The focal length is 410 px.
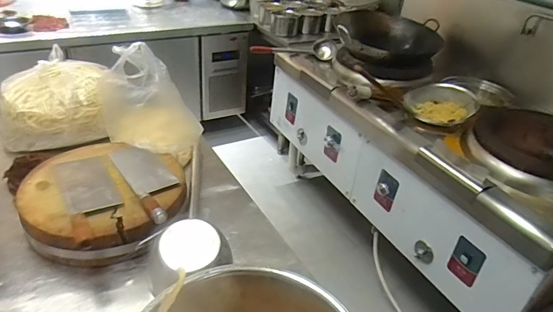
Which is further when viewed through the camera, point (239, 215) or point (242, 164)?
point (242, 164)

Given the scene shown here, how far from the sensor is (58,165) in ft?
3.380

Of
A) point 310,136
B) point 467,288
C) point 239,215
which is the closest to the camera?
point 239,215

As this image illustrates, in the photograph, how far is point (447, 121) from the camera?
1.609m

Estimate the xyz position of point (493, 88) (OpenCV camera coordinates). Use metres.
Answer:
(1.026, -0.319, 1.924)

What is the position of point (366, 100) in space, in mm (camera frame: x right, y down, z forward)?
(364, -222, 1643)

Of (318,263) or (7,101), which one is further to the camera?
(318,263)

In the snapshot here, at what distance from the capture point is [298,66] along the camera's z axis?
2.040 meters

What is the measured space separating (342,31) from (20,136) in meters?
1.406

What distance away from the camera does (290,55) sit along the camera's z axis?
215.8 cm

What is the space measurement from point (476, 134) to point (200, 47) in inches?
70.74

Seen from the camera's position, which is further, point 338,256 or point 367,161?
point 338,256

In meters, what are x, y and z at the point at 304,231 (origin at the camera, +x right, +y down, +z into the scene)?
(0.155, 0.419, 2.252)

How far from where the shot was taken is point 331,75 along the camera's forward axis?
186.6cm

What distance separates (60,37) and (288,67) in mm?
1319

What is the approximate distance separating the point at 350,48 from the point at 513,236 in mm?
1138

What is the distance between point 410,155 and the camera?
1408 mm

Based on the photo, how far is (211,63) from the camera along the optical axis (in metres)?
2.727

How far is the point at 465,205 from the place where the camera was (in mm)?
1248

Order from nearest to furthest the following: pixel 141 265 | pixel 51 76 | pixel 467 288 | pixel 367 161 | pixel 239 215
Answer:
pixel 141 265 → pixel 239 215 → pixel 51 76 → pixel 467 288 → pixel 367 161

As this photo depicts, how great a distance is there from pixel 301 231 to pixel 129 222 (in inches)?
58.59

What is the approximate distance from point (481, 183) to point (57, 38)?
2.261m

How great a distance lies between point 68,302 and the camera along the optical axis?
0.800 m
